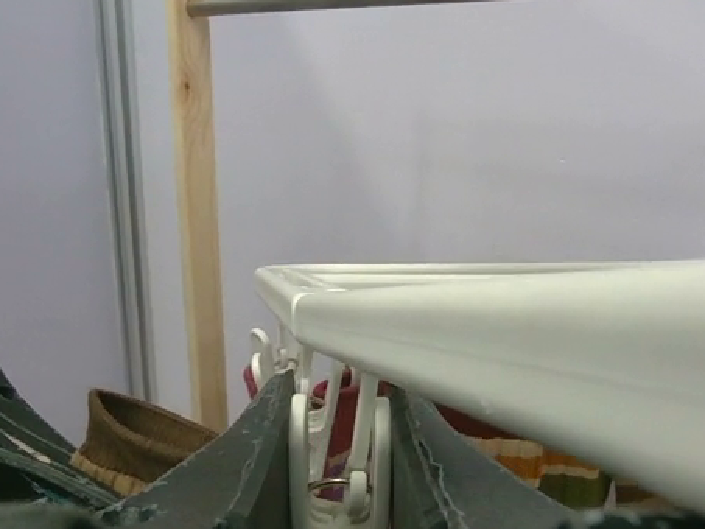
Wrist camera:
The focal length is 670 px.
distance, fingertips to the white clip near (338, 511) (millimetres): 31
